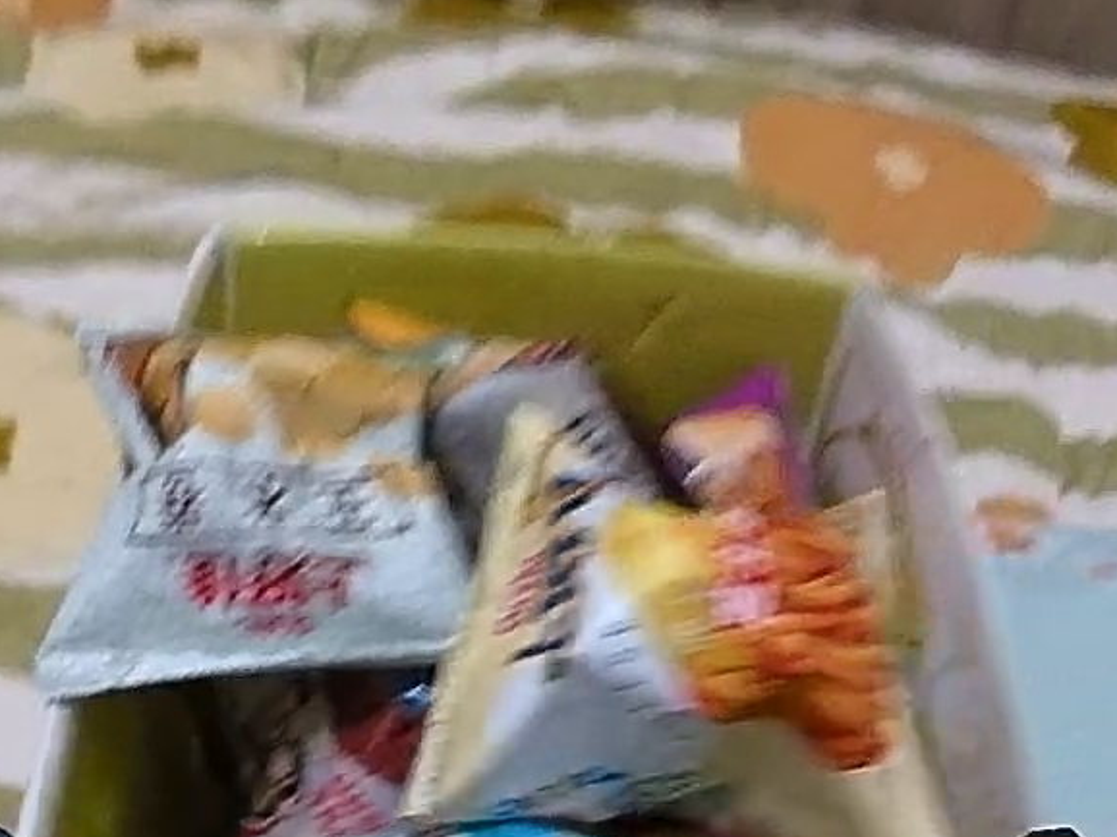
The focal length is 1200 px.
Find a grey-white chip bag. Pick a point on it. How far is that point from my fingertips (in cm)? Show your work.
Where the fingertips would meet: at (509, 811), depth: about 13.1 cm
Grey-white chip bag: at (273, 528), depth: about 29.0 cm
Forward = object depth - fingertip depth = 29.0 - 13.1 = 15.9 cm
Right of the fingertips: about -5.8 cm
Down from the fingertips: about -2.8 cm
Total distance = sqrt(forward^2 + right^2 + down^2) = sqrt(15.9^2 + (-5.8)^2 + (-2.8)^2) = 17.2 cm
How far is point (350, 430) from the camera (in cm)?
31.6
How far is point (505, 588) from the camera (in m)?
0.279
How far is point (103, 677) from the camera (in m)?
0.279
